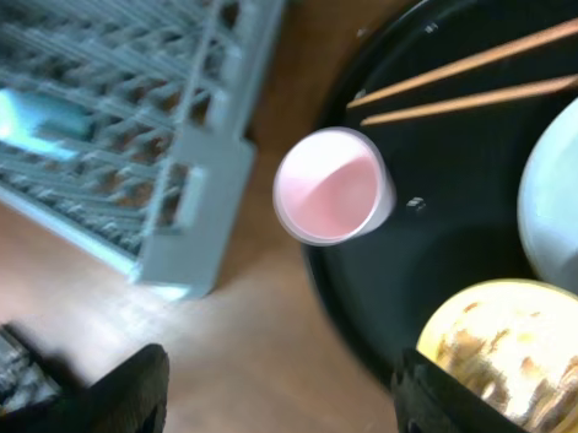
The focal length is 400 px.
Does the shallow black tray at [443, 247] appear somewhere other than left of the photo's centre?
a) yes
b) no
Answer: a) yes
Which vertical edge of the picture, left or right, is nearest to the shallow black tray at [443, 247]?
a) right
b) left
Answer: a) right
A stop to keep the pink cup from being dragged toward the gripper should go on which side of the pink cup, right or left, in the camera's view?
a) left
b) right
Answer: a) left
